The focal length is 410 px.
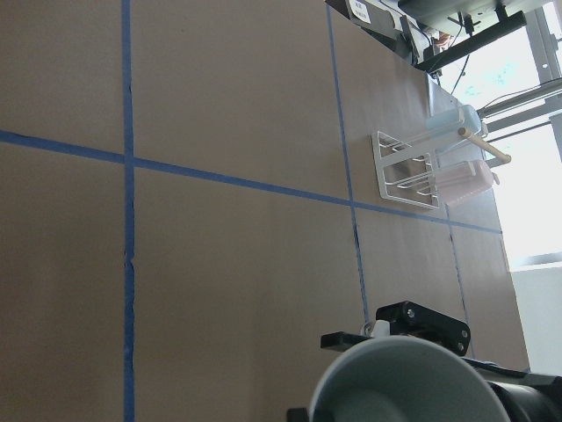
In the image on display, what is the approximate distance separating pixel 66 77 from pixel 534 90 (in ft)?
4.182

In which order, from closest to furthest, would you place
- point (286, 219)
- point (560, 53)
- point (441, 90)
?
point (286, 219)
point (441, 90)
point (560, 53)

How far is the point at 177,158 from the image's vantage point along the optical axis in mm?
460

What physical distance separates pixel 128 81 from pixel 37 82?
92mm

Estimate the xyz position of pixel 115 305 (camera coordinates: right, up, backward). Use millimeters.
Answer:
(-152, -84, -375)

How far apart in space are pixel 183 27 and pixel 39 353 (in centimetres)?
39.7

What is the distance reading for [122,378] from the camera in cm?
36.4

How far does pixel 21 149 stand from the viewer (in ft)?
1.139

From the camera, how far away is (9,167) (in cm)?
33.7

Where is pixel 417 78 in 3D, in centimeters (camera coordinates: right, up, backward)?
(34.5, 34.2, -103.7)

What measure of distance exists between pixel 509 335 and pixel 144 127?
1.104 m

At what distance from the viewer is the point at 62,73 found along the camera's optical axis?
0.387 meters

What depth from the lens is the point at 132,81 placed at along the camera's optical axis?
439mm

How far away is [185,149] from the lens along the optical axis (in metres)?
0.469

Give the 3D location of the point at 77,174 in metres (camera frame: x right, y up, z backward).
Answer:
(-0.188, 0.036, -0.376)

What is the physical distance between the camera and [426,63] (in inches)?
46.72

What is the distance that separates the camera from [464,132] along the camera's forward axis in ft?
2.179

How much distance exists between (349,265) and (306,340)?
6.11 inches

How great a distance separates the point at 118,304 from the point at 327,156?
1.361ft

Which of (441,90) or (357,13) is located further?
(441,90)

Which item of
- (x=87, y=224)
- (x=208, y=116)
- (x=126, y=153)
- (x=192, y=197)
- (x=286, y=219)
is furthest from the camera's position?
(x=286, y=219)

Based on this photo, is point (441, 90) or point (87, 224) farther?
point (441, 90)

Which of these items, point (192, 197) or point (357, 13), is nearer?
point (192, 197)
